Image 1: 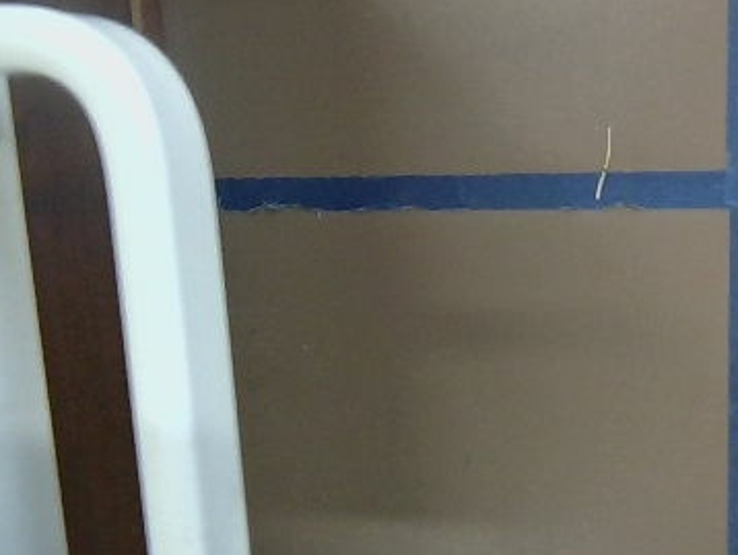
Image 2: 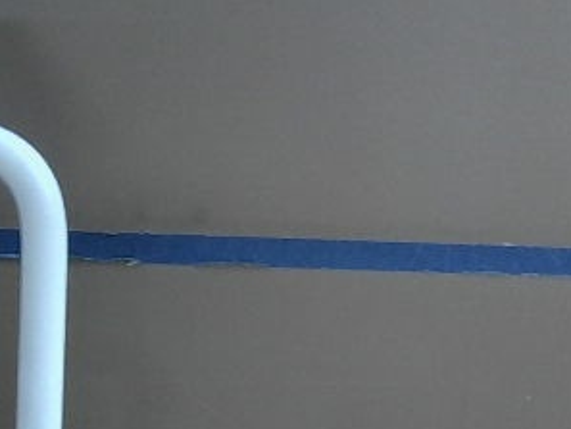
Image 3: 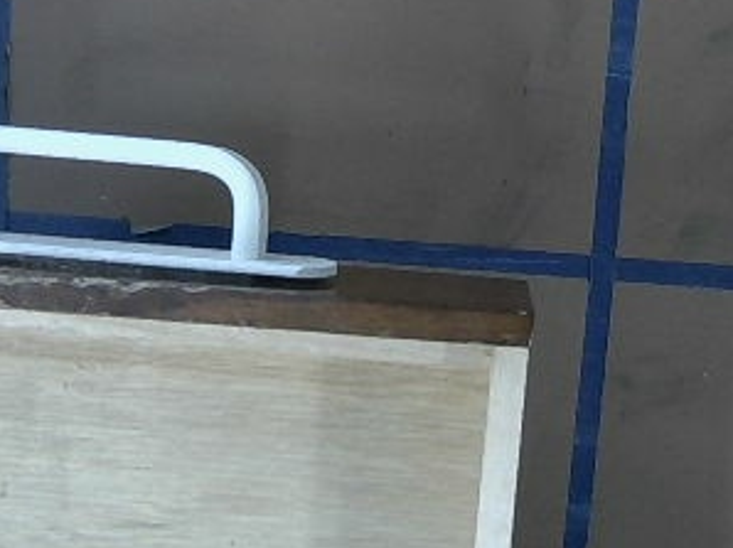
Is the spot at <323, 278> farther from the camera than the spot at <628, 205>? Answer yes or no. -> No
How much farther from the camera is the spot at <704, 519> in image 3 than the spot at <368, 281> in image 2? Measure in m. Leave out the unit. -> 0.171
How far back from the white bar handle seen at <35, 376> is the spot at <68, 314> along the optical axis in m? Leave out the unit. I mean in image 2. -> 0.135
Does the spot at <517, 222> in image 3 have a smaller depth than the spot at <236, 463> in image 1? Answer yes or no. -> No
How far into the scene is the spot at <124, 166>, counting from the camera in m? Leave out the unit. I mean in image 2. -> 0.286
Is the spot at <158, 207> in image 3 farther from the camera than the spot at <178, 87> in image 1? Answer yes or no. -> Yes
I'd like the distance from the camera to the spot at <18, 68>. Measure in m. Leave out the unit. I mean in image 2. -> 0.280
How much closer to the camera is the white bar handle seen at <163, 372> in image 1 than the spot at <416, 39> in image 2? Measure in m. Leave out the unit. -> 0.176
